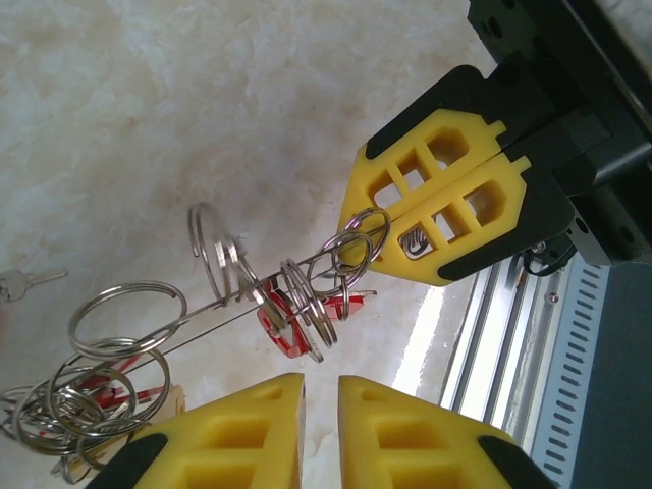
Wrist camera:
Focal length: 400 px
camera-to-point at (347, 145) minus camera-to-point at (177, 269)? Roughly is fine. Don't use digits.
six centimetres
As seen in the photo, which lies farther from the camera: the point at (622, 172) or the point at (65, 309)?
the point at (65, 309)
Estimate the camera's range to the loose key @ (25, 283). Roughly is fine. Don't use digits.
thirty-three centimetres
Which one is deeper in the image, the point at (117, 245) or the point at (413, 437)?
the point at (117, 245)
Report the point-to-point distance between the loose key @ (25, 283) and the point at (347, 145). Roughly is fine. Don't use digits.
thirty-one centimetres
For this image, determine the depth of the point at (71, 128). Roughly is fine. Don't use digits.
thirty-seven centimetres
